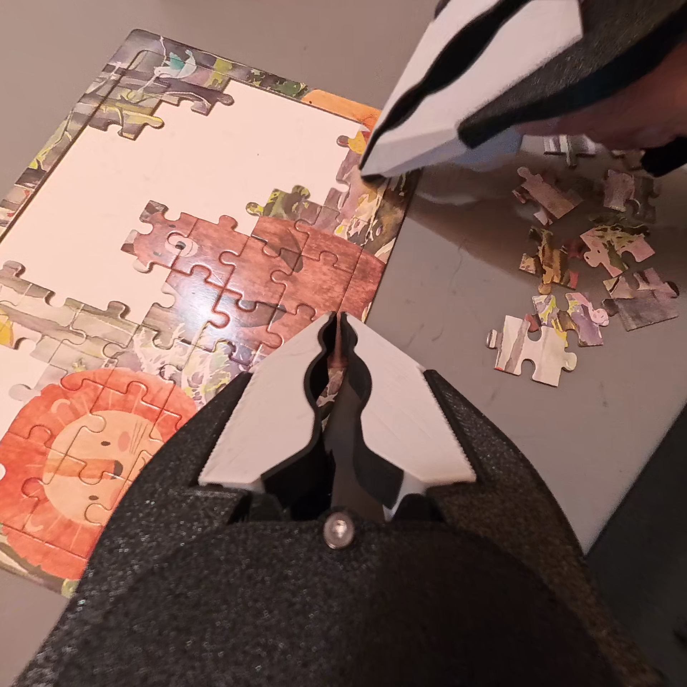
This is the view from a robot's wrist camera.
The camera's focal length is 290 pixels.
How far is point (673, 488) from me, looking through this camera? I need it in centimeters.
Answer: Depth: 13.1 cm.
Which one is more distant from the lens: the jigsaw board at (185, 167) or the orange lion at (85, 457)?
Answer: It would be the jigsaw board.
Is point (257, 278) more in the foreground than point (5, 10)?
Answer: Yes.
Estimate how far from the lens the brown bear at (260, 267) is. I need it in centimeters.
Answer: I'd say 16.2 cm.
What depth would a depth sensor at the camera report for point (223, 144)? I need it in centimeters.
Answer: The camera is 18.0 cm from point (223, 144).
From where this photo was taken, how far away is point (427, 145)? I need it in centimeters.
Answer: It's 13.0 cm away.
What distance separates point (76, 291) from the camera? I need it in centimeters.
Answer: Looks like 15.5 cm.
How far is point (68, 393) from where the picture was taken? I need it in centimeters.
Answer: Depth: 14.3 cm.
